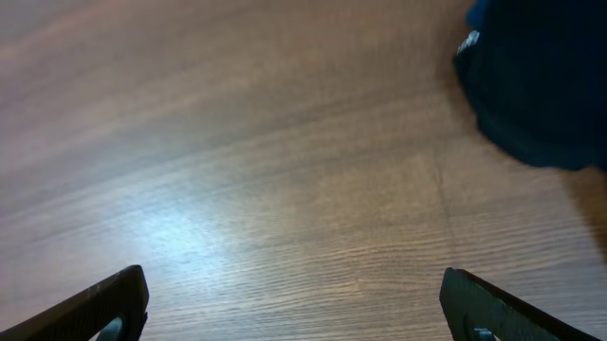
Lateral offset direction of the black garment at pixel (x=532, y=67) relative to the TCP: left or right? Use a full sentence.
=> To reach the black garment, the hand has to go right.
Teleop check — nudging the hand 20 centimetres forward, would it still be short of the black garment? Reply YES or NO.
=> NO
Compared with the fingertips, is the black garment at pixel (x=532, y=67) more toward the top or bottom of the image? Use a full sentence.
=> The black garment at pixel (x=532, y=67) is closer to the top edge than the fingertips.
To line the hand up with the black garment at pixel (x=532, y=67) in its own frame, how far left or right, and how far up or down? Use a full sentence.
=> The sideways and vertical offset from the gripper's axis to the black garment at pixel (x=532, y=67) is 15.9 centimetres to the right and 4.8 centimetres up.
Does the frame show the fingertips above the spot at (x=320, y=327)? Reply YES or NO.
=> YES.
